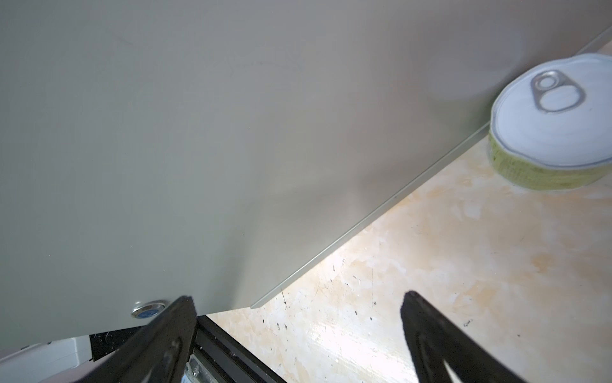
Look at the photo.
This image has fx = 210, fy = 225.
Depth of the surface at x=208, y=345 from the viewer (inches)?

about 15.3 inches

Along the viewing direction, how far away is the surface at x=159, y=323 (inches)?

about 3.0 inches

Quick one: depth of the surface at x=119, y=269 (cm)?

about 13.7 centimeters

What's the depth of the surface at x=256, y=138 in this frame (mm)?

about 109 millimeters

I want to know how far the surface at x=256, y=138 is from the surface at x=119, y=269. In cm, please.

about 12.2 centimeters

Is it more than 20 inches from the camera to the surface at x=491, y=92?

no

